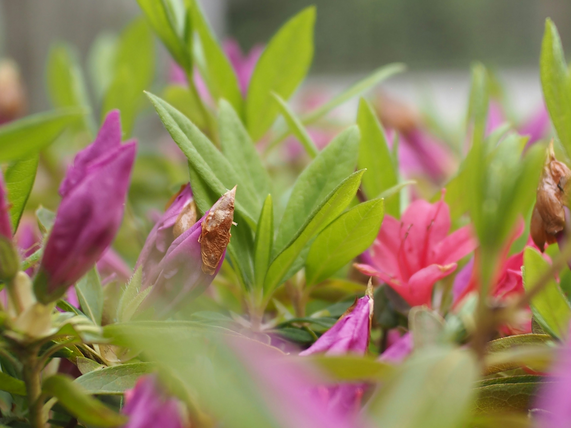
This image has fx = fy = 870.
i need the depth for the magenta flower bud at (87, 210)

4.6 inches

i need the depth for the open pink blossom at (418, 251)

6.2 inches

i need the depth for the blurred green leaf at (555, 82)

5.5 inches

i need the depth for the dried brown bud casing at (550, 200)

5.5 inches

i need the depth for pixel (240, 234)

5.9 inches

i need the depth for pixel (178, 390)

4.6 inches

